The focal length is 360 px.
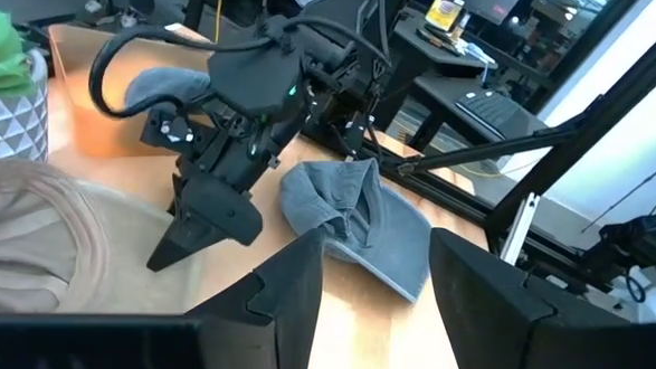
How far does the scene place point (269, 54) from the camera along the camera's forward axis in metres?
0.274

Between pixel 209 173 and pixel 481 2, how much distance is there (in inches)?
50.25

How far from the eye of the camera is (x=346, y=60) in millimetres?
343

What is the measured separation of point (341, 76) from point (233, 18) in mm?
3326

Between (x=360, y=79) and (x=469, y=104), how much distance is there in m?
0.635

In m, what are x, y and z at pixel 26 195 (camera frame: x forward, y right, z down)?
(0.318, -0.261, 0.009)

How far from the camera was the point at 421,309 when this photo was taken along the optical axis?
0.467m

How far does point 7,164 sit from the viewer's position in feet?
0.961

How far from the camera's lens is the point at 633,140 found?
2871 millimetres

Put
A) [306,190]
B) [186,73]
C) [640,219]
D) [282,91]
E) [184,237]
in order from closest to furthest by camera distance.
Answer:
[282,91], [184,237], [186,73], [306,190], [640,219]

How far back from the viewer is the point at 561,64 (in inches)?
117.43

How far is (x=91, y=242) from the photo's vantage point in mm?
330

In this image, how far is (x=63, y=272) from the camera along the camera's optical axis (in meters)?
0.315

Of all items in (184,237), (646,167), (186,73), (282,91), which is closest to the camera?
(282,91)

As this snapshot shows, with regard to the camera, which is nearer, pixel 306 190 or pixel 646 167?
pixel 306 190

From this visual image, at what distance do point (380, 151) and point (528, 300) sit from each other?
0.646 m

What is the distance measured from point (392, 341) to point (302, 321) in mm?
373

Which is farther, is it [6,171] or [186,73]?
[186,73]

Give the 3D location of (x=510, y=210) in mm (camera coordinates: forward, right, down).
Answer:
(670, 343, 49)

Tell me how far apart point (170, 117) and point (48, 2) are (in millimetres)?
2692

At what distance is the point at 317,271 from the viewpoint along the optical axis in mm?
95

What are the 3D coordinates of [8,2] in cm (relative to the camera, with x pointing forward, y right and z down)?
(205.2, -177.9, -101.2)

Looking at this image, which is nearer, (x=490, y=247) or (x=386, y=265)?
(x=386, y=265)
